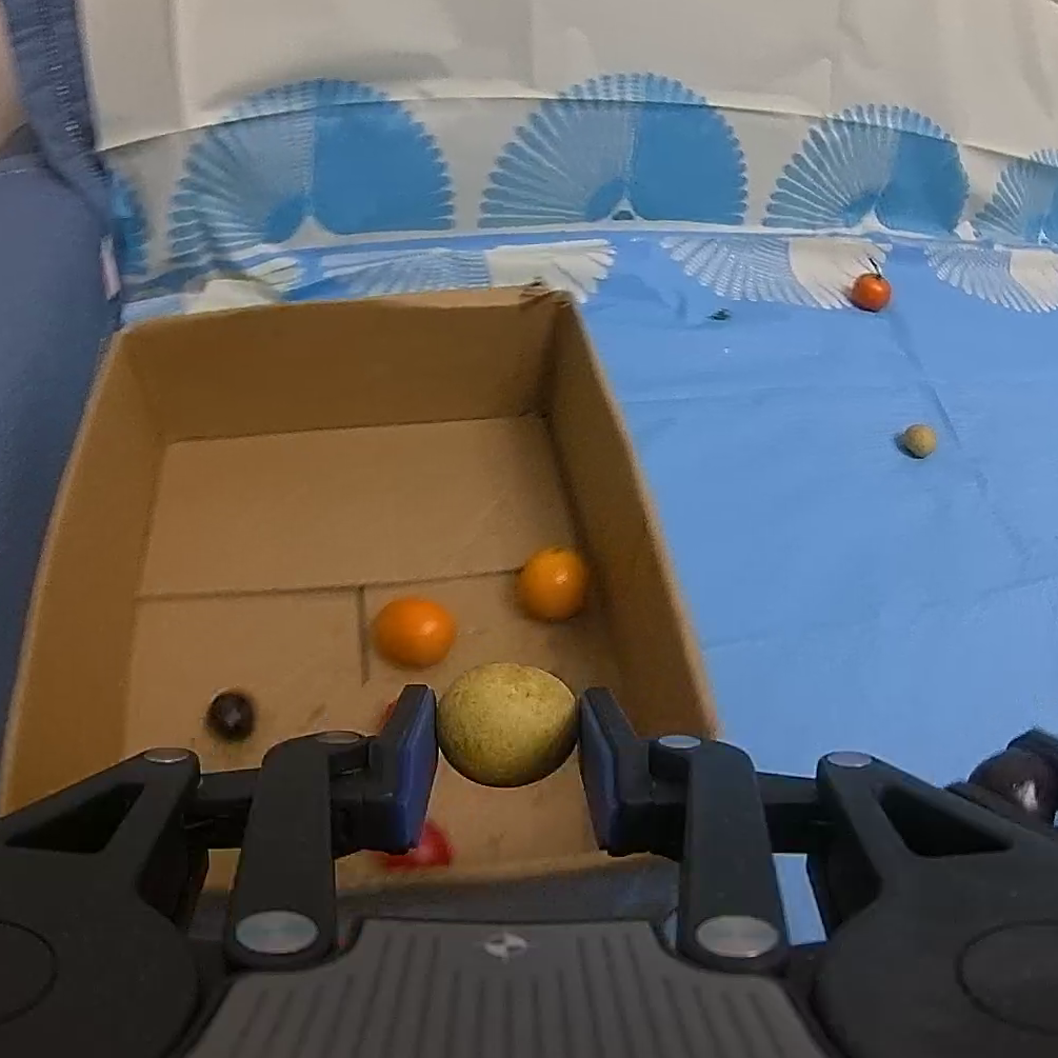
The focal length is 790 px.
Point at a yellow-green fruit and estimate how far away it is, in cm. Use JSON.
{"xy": [505, 716], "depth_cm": 13.3}
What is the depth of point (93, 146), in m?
0.569
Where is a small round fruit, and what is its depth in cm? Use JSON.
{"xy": [552, 583], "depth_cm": 41.1}
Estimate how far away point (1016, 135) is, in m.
0.708
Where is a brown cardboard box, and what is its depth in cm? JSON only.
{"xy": [271, 474], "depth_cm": 48.9}
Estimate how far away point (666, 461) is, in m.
0.547
